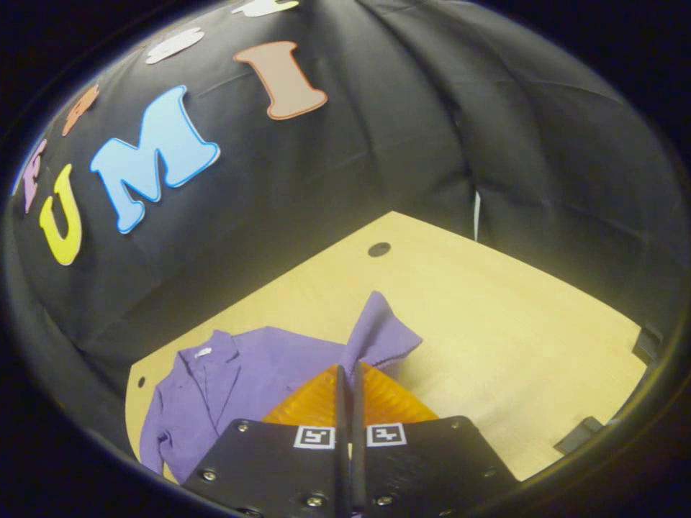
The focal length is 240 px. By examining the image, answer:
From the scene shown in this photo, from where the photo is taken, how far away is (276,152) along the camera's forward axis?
37.6 cm

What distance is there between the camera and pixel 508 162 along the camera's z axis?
39.3cm

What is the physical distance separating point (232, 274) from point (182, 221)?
166 mm

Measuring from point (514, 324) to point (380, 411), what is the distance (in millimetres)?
227

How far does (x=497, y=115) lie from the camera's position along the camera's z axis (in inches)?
13.05

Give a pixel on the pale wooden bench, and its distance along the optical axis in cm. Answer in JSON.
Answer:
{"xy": [520, 344], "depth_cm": 18.5}

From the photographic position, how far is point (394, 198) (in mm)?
511

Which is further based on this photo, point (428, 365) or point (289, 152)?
point (289, 152)

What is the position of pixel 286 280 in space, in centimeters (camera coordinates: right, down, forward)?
(-12.3, 5.1, 46.2)

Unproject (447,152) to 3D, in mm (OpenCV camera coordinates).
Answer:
(267, -320, 506)

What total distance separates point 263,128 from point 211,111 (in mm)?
122

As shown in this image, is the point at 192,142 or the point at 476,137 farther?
the point at 476,137

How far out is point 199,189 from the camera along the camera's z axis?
0.356 meters

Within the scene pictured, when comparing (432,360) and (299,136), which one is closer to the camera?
(432,360)

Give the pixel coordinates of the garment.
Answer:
(210, 403)

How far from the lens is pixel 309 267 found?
0.468 metres

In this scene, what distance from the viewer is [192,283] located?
41.9cm

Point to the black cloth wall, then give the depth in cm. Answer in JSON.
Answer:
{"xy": [332, 173], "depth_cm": 43.4}

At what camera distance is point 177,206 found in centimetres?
35.3

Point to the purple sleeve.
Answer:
[376, 332]

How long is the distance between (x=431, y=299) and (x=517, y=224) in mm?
398
